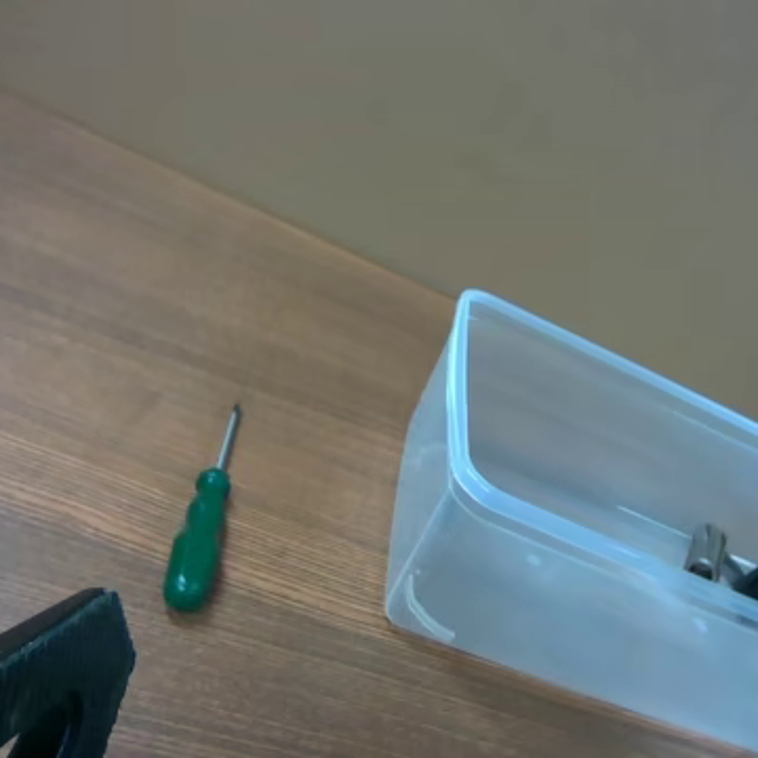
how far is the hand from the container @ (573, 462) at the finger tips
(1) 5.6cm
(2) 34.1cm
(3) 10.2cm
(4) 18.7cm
(2)
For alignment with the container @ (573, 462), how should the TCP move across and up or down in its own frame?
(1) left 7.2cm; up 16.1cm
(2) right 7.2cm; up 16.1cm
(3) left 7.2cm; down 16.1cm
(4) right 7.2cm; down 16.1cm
(4)
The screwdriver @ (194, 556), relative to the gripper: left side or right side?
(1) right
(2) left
(2)
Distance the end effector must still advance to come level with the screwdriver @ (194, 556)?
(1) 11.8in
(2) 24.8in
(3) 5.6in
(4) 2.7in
(3)
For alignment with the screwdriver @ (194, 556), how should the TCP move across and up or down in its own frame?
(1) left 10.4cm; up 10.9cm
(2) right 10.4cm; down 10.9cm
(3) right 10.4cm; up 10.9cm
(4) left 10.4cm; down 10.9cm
(4)
